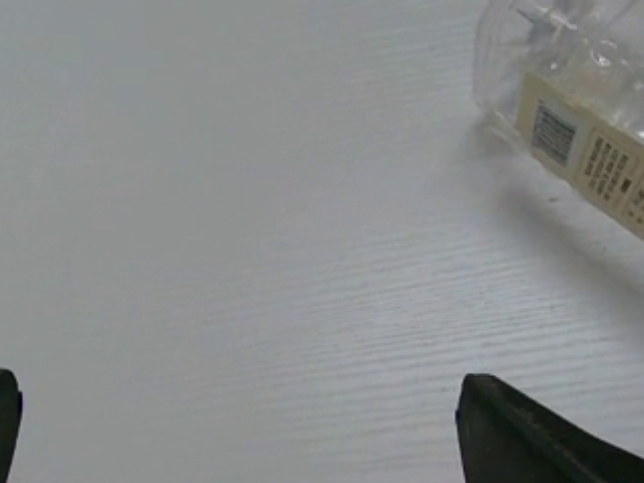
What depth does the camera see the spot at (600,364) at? 0.294 m, roughly.
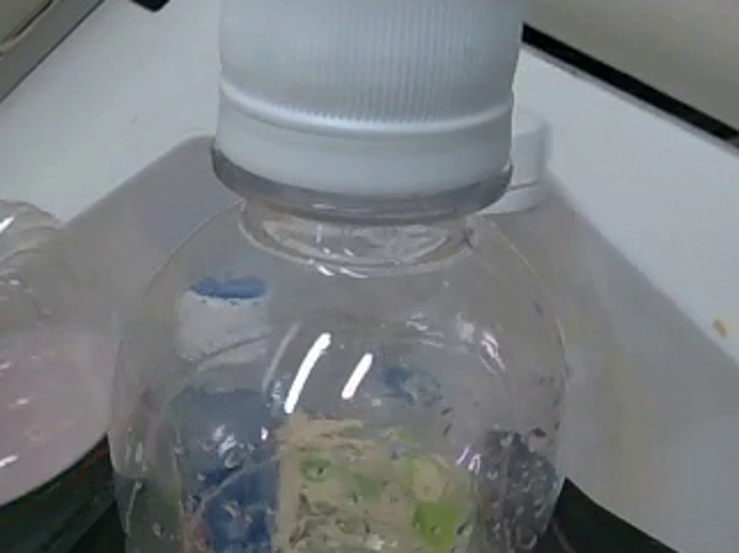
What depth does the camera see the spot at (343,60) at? 0.098 m, roughly.
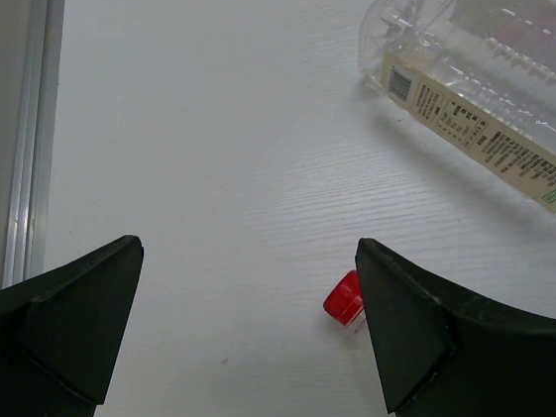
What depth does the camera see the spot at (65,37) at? 0.385 m, roughly.
